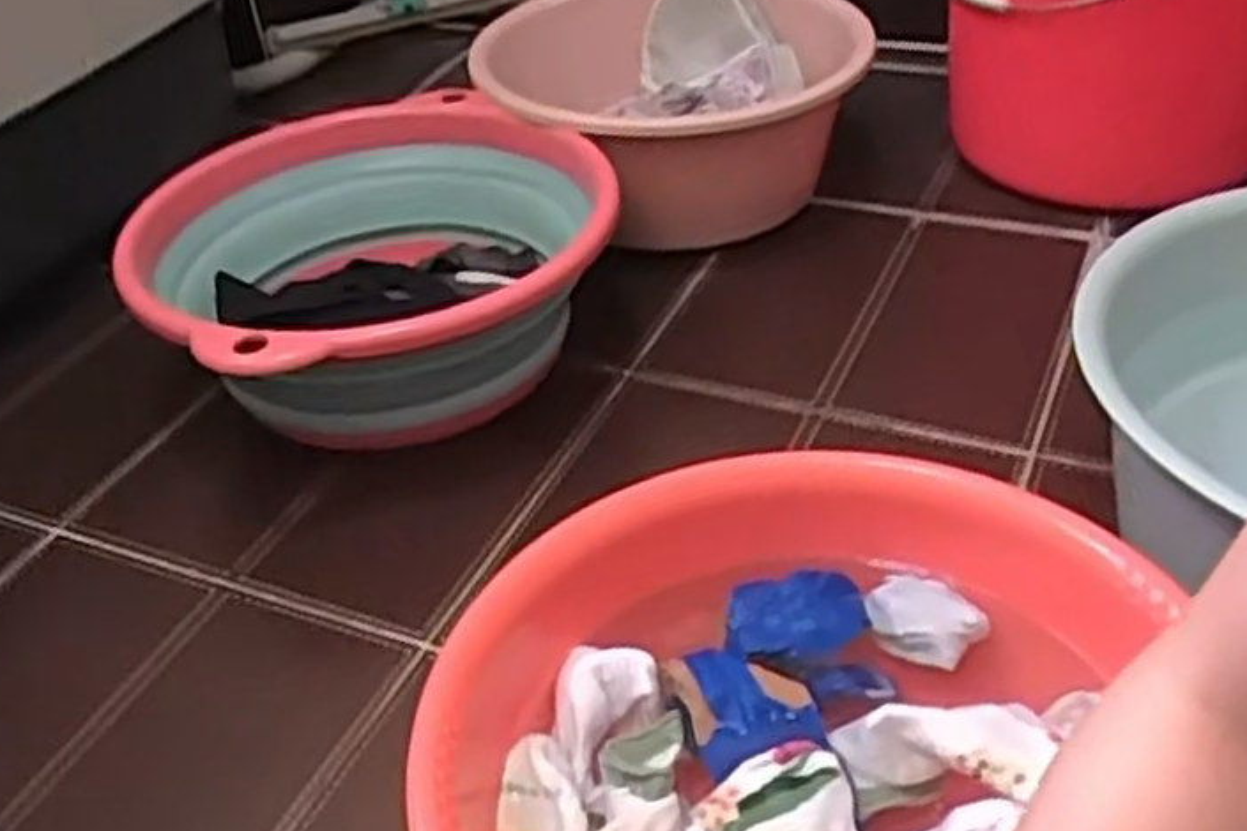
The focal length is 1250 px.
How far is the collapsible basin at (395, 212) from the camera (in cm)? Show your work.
Edges: (111, 250), (603, 250)
True size ≈ 36.8 cm
Apparent size = 603 − 111 = 492 px
Distance = focal length × true size ÷ apparent size = 1250 × 36.8 ÷ 492 = 93.5 cm
